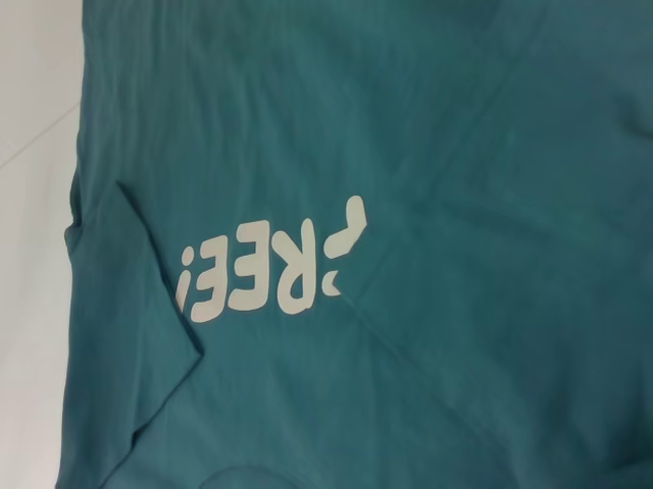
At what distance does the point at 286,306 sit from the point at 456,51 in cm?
15.9

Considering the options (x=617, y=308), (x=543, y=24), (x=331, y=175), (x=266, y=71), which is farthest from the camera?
(x=266, y=71)

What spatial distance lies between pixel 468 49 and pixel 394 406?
165 mm

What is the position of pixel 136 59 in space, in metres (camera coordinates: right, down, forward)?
(-0.162, -0.155, 0.513)

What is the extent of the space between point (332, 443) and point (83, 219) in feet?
1.112

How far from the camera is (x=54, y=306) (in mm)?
560

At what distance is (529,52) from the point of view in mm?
254

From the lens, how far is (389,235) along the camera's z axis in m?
0.296

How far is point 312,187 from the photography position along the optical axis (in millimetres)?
342

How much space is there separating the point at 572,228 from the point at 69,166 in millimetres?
486

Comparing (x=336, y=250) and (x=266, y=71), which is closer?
(x=336, y=250)

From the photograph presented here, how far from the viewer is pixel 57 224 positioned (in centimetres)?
57.9

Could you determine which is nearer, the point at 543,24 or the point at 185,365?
the point at 543,24

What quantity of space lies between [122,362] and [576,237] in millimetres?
346

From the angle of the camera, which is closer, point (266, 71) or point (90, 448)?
point (266, 71)

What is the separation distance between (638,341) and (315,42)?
23.5 centimetres

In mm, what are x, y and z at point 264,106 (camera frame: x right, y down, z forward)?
(-42, -87, 382)

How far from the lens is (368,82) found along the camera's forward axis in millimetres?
321

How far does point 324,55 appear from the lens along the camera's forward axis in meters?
0.347

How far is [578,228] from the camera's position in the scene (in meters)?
0.231

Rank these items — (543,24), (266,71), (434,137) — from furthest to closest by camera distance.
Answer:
(266,71)
(434,137)
(543,24)

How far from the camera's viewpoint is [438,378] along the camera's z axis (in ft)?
0.872

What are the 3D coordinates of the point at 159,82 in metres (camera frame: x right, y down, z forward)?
(-0.134, -0.128, 0.482)
